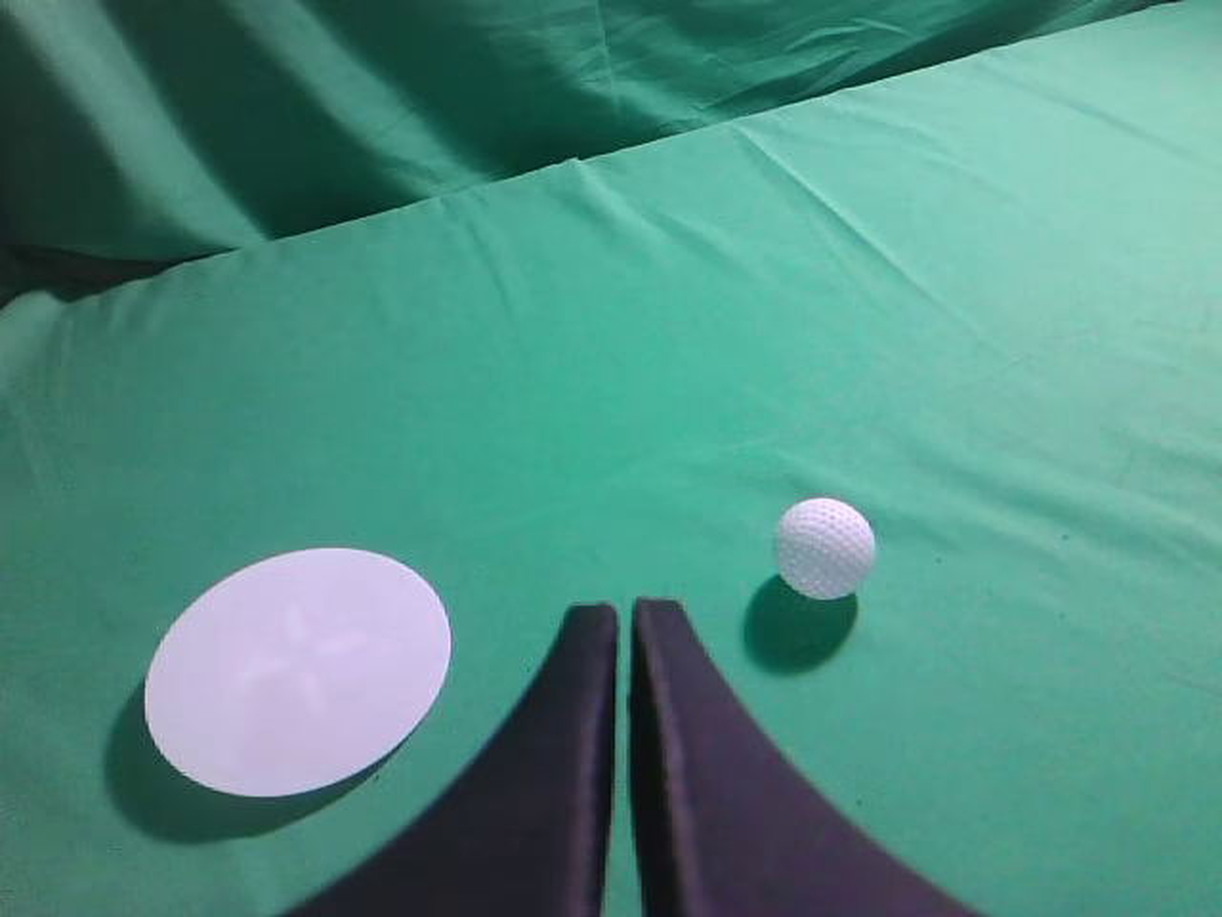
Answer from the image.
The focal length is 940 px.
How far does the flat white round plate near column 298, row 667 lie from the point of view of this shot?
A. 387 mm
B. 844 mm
A.
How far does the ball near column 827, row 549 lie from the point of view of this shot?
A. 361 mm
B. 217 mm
A.
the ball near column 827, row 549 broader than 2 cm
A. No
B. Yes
B.
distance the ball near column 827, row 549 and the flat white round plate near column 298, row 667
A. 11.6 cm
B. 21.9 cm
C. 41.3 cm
B.
